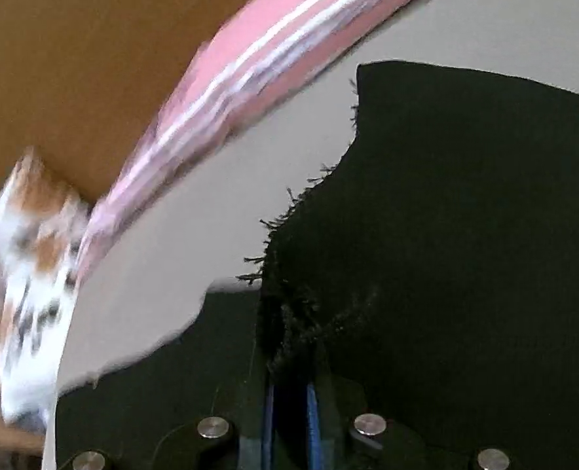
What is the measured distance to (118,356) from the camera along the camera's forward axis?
488mm

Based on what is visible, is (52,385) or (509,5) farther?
(52,385)

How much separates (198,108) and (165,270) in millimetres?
216

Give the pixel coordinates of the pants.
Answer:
[485,258]

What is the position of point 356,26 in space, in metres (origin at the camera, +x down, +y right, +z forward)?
(-0.233, 0.075, 0.405)

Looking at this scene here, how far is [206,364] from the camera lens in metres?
0.324

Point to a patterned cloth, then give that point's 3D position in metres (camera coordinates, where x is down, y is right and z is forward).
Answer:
(33, 284), at (0.123, -0.657, 0.882)

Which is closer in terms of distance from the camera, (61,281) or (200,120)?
(200,120)

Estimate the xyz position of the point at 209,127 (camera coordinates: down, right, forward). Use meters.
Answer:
(-0.145, -0.108, 0.526)

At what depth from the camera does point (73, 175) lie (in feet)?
2.823

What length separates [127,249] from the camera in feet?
2.124

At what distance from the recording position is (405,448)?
7.1cm

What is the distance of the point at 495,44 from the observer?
0.278 meters

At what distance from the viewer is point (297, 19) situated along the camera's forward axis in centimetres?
41.2

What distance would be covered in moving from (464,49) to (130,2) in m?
0.531

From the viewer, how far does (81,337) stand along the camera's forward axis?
0.638m

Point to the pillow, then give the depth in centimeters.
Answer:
(321, 2), 39.4 centimeters

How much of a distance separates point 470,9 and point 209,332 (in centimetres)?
39.2

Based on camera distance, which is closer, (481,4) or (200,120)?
(481,4)

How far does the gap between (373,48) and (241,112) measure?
0.618ft
